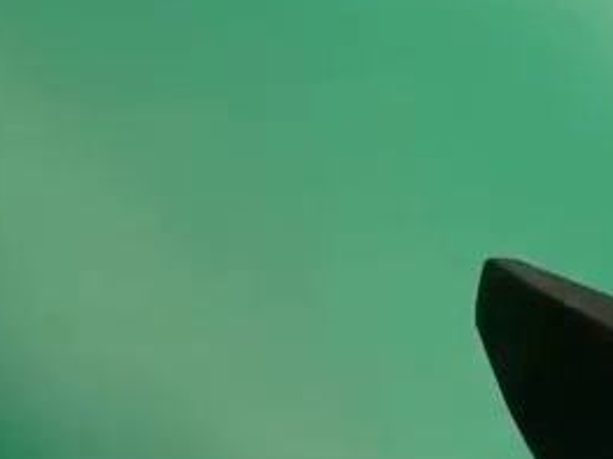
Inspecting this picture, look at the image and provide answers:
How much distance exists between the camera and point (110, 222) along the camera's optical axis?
224 millimetres

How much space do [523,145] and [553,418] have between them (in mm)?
181

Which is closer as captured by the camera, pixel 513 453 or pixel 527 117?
pixel 513 453

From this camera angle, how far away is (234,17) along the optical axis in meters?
0.259

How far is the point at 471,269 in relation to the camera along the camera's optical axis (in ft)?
0.840

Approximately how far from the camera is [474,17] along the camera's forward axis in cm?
28.8

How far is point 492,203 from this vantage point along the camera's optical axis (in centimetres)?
26.6

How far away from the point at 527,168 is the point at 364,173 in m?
0.058

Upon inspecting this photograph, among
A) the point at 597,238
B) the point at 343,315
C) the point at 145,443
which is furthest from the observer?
the point at 597,238

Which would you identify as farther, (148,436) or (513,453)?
(513,453)

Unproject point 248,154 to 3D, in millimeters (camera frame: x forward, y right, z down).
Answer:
(245, -19, -24)

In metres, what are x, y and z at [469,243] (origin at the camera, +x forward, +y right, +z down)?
(0.259, 0.050, 0.004)

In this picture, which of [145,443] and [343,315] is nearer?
[145,443]

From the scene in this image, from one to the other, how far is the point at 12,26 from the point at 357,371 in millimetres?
154

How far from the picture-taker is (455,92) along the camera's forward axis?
27.5 cm

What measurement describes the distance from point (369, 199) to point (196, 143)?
58 millimetres

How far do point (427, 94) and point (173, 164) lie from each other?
0.307ft

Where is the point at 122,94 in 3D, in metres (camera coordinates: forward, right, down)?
(0.238, -0.059, -0.044)

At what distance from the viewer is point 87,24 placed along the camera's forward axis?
24.1cm

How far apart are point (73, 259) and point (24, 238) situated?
16 millimetres

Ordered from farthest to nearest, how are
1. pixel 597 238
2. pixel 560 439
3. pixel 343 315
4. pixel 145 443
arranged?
pixel 597 238
pixel 343 315
pixel 145 443
pixel 560 439

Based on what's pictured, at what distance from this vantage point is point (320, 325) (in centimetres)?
23.5

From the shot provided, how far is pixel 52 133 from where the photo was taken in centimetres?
22.7
